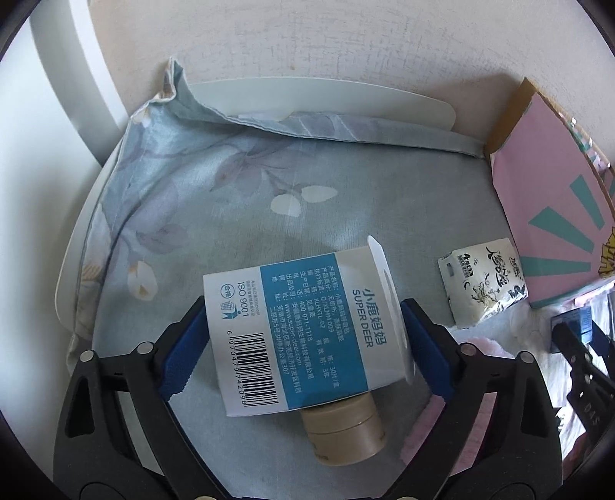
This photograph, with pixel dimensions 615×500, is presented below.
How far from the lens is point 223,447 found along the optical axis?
0.294 ft

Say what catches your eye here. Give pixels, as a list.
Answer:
- white-and-blue printed carton [304,335]
